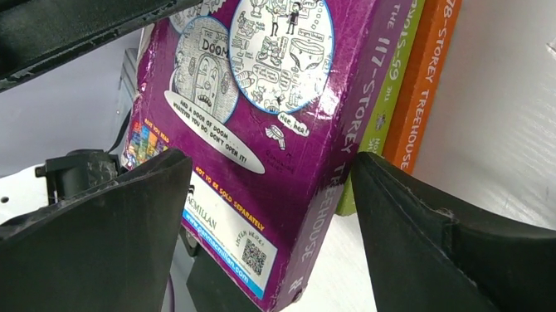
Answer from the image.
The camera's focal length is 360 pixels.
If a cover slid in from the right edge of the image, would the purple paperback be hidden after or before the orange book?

after

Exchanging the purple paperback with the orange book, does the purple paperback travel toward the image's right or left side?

right

